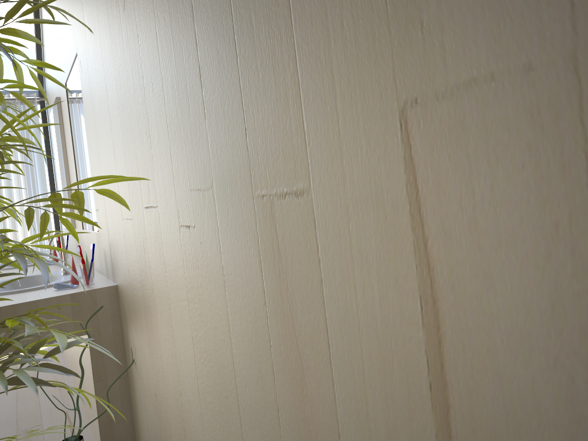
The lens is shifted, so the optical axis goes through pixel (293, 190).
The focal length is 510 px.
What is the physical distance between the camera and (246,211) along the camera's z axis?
0.85 meters

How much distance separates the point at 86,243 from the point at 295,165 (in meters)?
2.53

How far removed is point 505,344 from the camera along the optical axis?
16.4 inches

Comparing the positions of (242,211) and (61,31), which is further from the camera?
(61,31)

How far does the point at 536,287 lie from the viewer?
39 cm

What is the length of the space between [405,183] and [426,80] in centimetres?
10

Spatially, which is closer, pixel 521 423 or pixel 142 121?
pixel 521 423

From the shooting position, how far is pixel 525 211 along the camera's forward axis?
0.39m

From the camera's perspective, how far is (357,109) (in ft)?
1.83

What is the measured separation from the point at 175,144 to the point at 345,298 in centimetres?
69

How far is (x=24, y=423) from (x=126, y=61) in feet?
7.31

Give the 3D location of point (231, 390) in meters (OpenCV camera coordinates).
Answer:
(-0.13, 0.40, 1.02)

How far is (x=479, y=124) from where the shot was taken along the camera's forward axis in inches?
16.4

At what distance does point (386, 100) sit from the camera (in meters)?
0.52

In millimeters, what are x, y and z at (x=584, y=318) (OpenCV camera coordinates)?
(204, 91, 357)

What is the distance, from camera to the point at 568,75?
349 mm

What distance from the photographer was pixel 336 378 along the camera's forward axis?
66 centimetres

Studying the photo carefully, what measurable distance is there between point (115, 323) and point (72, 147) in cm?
133

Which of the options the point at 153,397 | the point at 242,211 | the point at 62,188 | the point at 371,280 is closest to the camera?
the point at 371,280

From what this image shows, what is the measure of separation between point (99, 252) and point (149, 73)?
142cm

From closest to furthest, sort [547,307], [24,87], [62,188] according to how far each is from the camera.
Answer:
[547,307] → [24,87] → [62,188]

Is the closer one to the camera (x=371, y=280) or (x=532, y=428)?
(x=532, y=428)

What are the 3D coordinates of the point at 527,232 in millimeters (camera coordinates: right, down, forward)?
(179, 33, 390)
